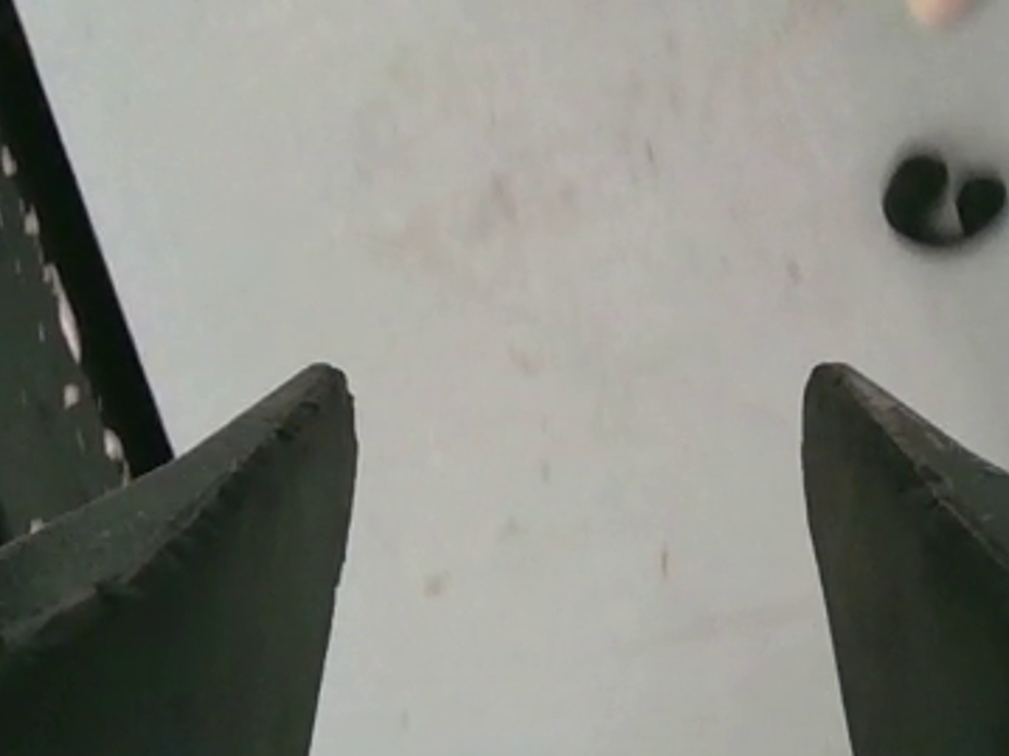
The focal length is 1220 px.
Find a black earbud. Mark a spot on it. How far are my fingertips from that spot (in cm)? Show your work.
Where the fingertips would meet: at (571, 389), depth ≈ 14.9 cm
Black earbud: at (942, 206), depth ≈ 27.2 cm
Forward = object depth - fingertip depth = 27.2 - 14.9 = 12.3 cm
Right of the fingertips ≈ 8.3 cm
Down from the fingertips ≈ -2.6 cm
Straight-line distance = √(forward² + right² + down²) = √(12.3² + 8.3² + (-2.6)²) = 15.1 cm
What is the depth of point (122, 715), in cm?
7.7
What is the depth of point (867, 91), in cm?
27.7
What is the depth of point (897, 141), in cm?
27.6
